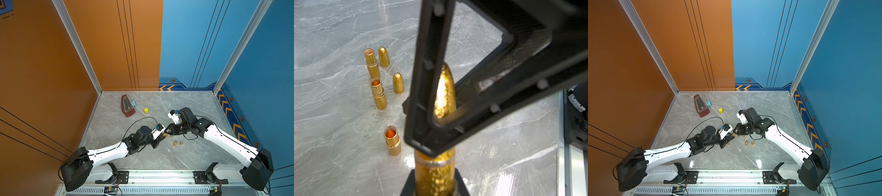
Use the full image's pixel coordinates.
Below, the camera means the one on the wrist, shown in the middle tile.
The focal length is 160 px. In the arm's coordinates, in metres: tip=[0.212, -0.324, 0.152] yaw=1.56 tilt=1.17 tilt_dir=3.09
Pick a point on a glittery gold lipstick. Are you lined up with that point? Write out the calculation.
Glittery gold lipstick: pixel (434, 190)
Where the gripper would land if lowered straight down: (435, 176)
Offset right in the picture ≈ -0.003 m
Offset up in the picture ≈ -0.011 m
Picture right, in the arm's axes = (cos(yaw), sin(yaw)) = (cos(1.56), sin(1.56)) = (0.011, 1.000)
Picture up, in the arm's axes = (-sin(yaw), cos(yaw)) = (-1.000, 0.011)
Move = offset right × picture right + offset up × picture up = -0.003 × (0.011, 1.000) + (-0.011) × (-1.000, 0.011) = (0.011, -0.003) m
New position = tip + move = (0.212, -0.324) + (0.011, -0.003) = (0.223, -0.327) m
Distance to move = √(0.011² + (-0.003)²) = 0.011 m
Lined up (within 0.02 m)? 0.011 < 0.02, so yes
